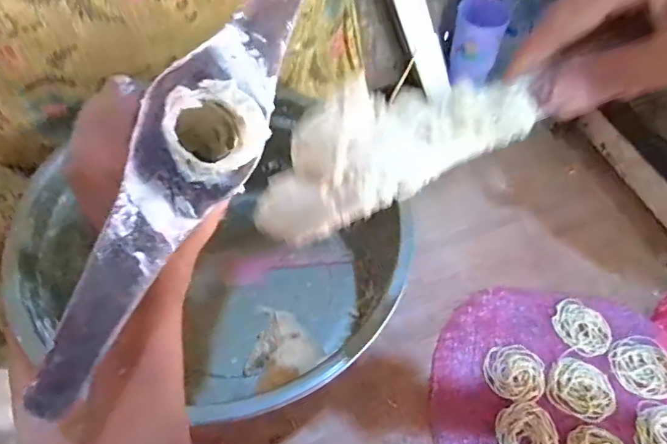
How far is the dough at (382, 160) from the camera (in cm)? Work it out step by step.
Endpoints: (255, 223), (533, 77)
Real size ≈ 15.0 cm
Size in the image = √((533 − 255)² + (223 − 77)²) = 314 px
Focal length ≈ 470 px
Depth = focal length × real size ÷ size in the image = 470 × 15.0 ÷ 314 = 22.5 cm
